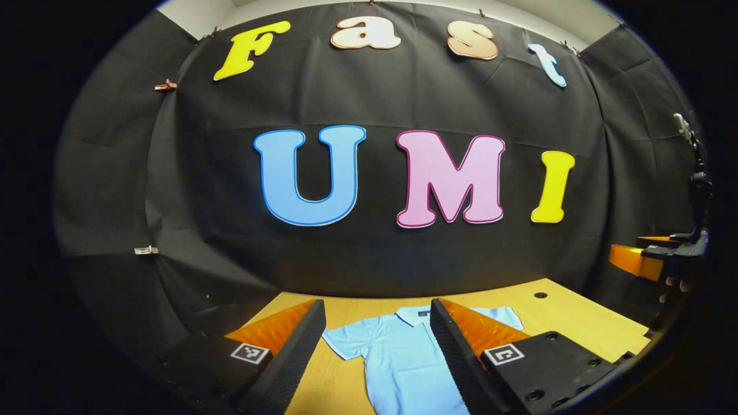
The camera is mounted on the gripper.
- Tell me the distance between the camera and the black cloth wall at pixel (381, 261).
1) 0.413 m
2) 0.664 m
- 2
- Work out how far point (287, 60) is from the camera's viewpoint.
1) 0.161 m
2) 0.977 m
3) 0.294 m
4) 0.536 m
- 4
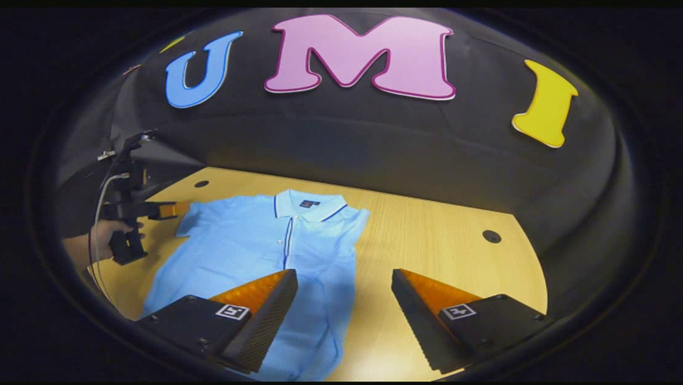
- Tell me the distance between the camera and the light blue polo shirt at pixel (246, 246).
1) 0.542 m
2) 0.344 m
- 2
- Work out how far point (448, 237) is from the camera's viewpoint.
1) 0.410 m
2) 1.283 m
3) 0.232 m
4) 0.725 m
- 1
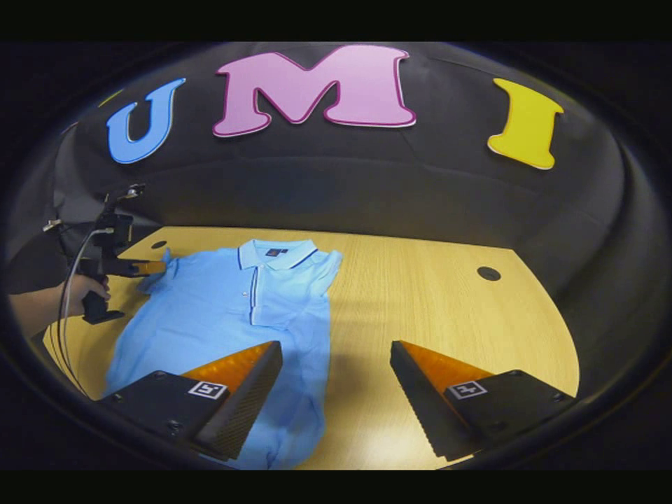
- Tell me the distance between the camera and the table at pixel (434, 308).
1) 0.360 m
2) 0.201 m
- 1
- Work out how far point (308, 215) is from the camera's viewpoint.
1) 0.309 m
2) 0.566 m
- 2
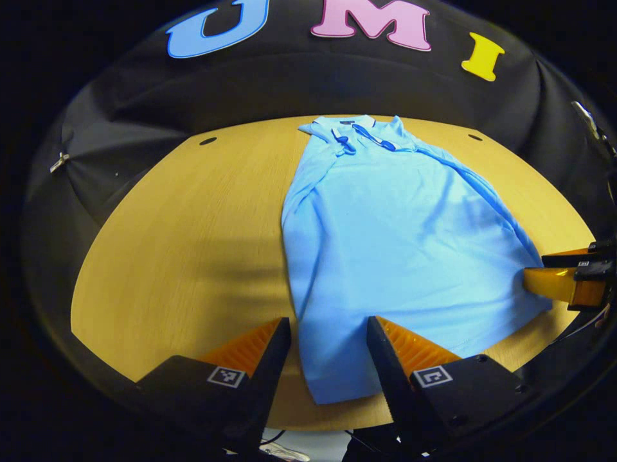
- Tell me the distance between the camera and point (289, 254).
1) 0.189 m
2) 0.100 m
- 1
- Work out how far point (331, 316) is from the camera's viewpoint.
1) 0.204 m
2) 0.141 m
- 2
